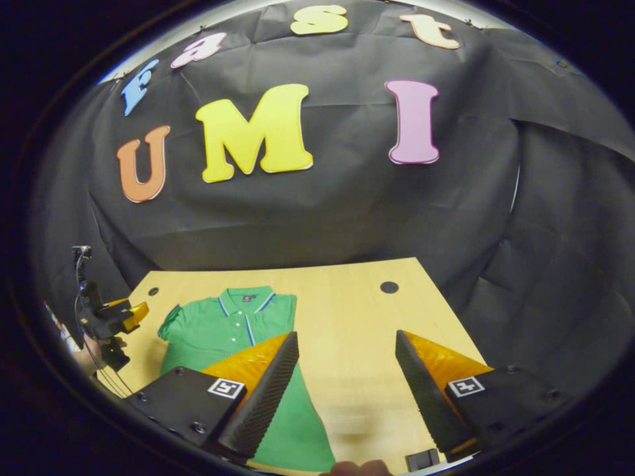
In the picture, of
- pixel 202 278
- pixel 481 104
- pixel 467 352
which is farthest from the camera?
pixel 202 278

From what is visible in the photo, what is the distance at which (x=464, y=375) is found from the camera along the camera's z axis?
63 millimetres

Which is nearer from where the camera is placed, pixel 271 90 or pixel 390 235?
pixel 271 90

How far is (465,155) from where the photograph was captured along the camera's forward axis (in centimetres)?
49.2

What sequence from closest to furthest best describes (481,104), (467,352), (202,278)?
(467,352) → (481,104) → (202,278)

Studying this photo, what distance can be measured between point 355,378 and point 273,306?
0.313m

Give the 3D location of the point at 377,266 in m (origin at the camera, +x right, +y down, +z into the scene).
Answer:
(0.198, 0.109, 0.684)

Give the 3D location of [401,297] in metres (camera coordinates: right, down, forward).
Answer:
(0.225, 0.186, 0.527)

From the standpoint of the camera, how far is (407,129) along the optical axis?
18.80 inches

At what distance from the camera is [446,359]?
8.2cm

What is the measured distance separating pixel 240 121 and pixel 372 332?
28.83 inches

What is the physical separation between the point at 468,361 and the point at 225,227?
72.1cm

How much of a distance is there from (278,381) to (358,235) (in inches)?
23.59

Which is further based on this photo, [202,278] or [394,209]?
[202,278]

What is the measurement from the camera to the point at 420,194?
1.883 ft

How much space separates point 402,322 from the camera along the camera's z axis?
444 mm

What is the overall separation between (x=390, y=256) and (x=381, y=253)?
3.6 centimetres

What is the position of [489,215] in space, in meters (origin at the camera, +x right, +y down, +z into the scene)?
(0.599, -0.095, 0.569)

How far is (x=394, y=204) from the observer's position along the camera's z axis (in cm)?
59.9

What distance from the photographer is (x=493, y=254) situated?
63.9cm

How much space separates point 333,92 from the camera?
1.507ft

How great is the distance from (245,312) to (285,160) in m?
0.488
